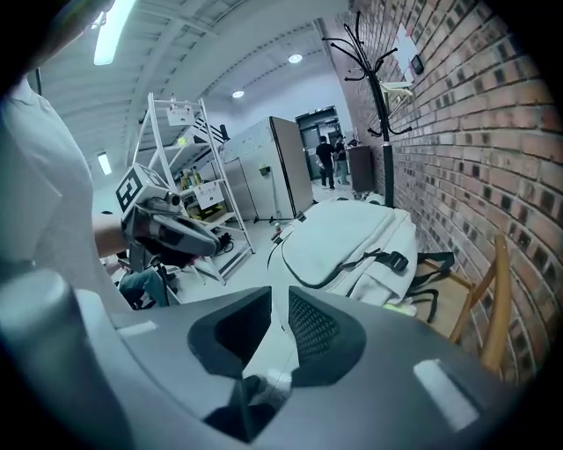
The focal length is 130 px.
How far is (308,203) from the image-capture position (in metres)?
2.689

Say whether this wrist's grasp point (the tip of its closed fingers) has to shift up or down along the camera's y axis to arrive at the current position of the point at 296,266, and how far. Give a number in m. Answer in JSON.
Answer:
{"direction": "down", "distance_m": 0.054}

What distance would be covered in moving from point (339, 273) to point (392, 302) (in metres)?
0.107

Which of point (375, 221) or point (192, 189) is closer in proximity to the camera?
point (375, 221)

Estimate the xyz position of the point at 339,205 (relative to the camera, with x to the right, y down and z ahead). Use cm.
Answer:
(18.9, -5.6, 39.6)

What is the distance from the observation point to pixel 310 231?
1.261 feet

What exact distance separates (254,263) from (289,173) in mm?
1513

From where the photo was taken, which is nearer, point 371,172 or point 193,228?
point 193,228

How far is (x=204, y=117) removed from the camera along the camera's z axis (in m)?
1.066

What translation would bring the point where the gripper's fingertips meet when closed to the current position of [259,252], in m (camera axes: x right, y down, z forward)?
(-0.256, 0.335, 1.593)

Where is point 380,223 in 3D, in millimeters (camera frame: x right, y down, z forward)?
(219, 1, 250)

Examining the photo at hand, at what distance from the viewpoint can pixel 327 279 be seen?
0.238m

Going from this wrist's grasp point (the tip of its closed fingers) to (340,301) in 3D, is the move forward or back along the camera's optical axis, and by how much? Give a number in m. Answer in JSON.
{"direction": "back", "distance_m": 0.032}

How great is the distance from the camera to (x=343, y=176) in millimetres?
3367

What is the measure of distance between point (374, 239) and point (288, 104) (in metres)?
6.112

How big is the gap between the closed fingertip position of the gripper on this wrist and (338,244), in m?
0.222

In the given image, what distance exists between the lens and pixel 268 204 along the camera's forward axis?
2448mm

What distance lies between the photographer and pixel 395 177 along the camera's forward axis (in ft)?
3.753

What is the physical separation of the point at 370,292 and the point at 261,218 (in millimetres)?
2571

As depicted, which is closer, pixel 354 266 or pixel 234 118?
pixel 354 266

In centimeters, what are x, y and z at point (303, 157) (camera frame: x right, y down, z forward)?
(46.0, -130.9, 248.1)

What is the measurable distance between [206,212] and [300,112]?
17.311 feet

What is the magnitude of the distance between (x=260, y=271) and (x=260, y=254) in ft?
1.010

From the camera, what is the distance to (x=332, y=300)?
7.7cm

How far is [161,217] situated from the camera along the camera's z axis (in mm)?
150

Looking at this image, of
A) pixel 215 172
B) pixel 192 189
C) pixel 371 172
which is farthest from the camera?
pixel 215 172

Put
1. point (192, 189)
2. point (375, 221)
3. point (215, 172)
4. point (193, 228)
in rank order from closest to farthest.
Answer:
point (193, 228) < point (375, 221) < point (192, 189) < point (215, 172)
